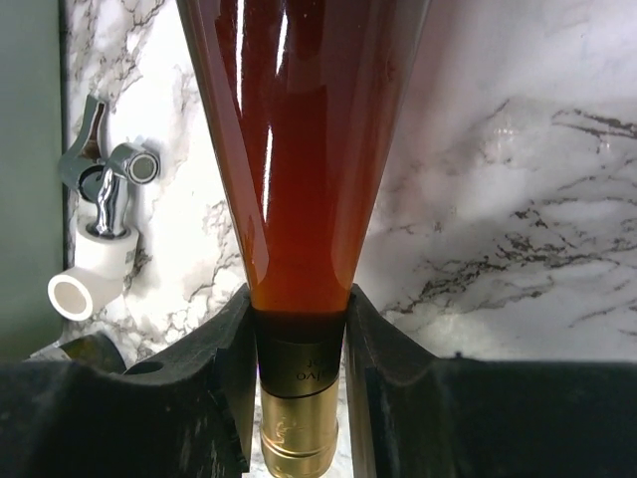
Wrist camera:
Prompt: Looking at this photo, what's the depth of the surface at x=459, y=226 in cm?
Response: 13.4 centimeters

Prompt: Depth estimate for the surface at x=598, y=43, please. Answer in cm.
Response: 9.9 centimeters

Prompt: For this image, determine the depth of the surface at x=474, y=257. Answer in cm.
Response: 13.4 centimeters

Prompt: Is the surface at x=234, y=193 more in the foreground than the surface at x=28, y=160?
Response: yes

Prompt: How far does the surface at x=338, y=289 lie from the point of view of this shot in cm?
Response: 11.4 centimeters

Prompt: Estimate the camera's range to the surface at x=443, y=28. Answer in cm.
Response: 12.0 centimeters

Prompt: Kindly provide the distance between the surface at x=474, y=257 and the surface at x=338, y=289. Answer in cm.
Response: 5.2 centimeters

